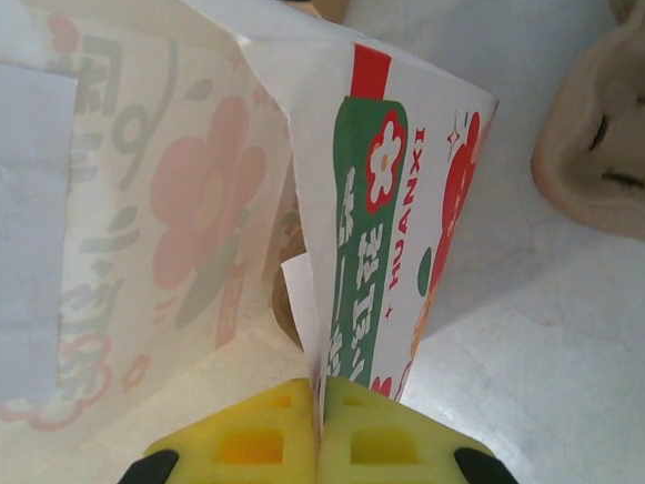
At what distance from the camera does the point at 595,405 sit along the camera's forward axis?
31.5cm

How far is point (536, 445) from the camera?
1.085ft

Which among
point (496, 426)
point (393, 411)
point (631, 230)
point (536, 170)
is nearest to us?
point (393, 411)

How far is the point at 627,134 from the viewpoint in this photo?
0.857ft

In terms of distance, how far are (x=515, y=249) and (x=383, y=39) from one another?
192 millimetres

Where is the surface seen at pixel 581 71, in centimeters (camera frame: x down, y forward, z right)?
(-9.0, 23.2, 13.7)

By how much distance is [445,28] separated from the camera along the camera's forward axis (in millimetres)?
330

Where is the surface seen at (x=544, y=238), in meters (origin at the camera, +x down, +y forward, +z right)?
(-0.003, 0.318, 0.160)

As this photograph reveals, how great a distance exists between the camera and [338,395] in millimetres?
82

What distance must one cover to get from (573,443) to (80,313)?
339 millimetres

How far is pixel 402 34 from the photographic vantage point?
1.118ft

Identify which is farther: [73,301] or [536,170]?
[536,170]

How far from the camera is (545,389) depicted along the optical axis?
32.6cm

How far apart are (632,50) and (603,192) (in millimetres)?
74

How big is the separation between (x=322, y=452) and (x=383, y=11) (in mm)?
357

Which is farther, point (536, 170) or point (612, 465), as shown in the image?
point (612, 465)

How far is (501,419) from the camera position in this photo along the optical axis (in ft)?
1.109

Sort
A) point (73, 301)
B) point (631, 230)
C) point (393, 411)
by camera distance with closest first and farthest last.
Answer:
point (393, 411), point (73, 301), point (631, 230)

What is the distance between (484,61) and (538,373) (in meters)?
0.234

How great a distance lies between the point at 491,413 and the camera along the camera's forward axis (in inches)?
13.40

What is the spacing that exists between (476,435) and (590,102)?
253 mm

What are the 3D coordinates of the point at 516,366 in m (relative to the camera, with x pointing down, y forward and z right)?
(0.094, 0.332, 0.146)

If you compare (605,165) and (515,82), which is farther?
(515,82)
